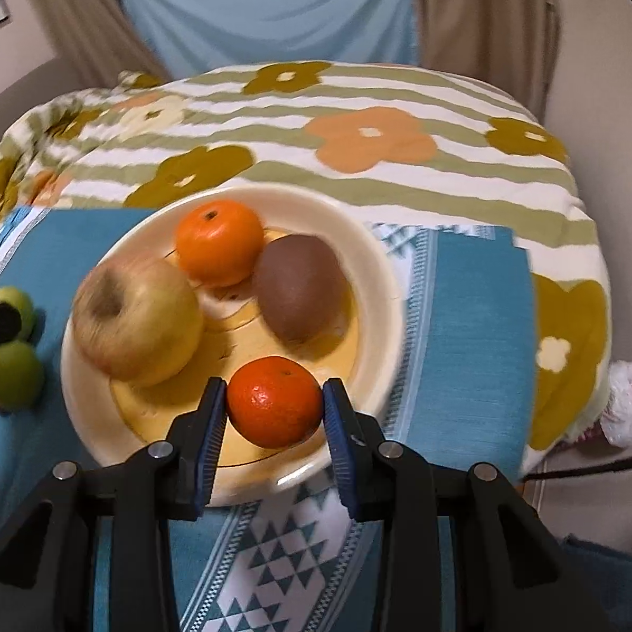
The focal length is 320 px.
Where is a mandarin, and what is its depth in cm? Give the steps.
Position in the image: (274, 400)
Endpoints: (229, 410), (320, 395)
Span in pixels = √((320 − 229)² + (410 − 395)²) = 92 px
True span ≈ 3.3 cm
Distance from the camera = focal length × true span ÷ span in pixels = 320 × 3.3 ÷ 92 = 11.5 cm
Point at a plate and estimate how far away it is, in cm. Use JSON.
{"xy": [369, 263], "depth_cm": 16.9}
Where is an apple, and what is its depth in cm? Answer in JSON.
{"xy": [137, 316], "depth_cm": 13.6}
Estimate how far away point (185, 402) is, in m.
0.172
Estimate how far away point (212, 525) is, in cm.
13.7
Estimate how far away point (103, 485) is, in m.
0.064
